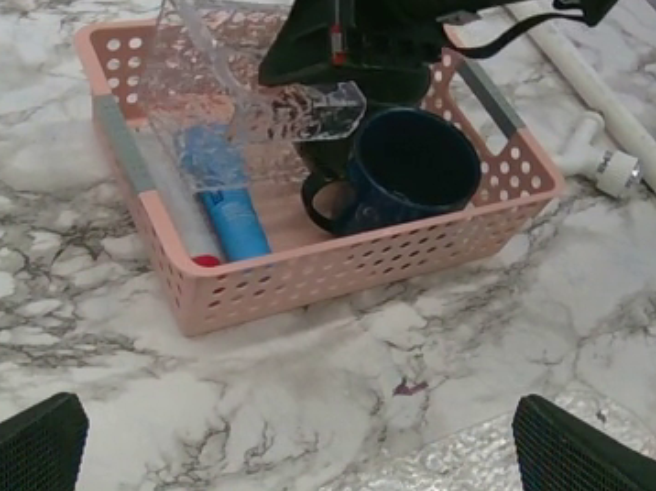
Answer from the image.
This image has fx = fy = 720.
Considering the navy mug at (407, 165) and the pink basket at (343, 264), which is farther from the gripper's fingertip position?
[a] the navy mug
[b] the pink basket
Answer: a
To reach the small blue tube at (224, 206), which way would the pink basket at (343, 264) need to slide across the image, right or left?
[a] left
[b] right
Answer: a
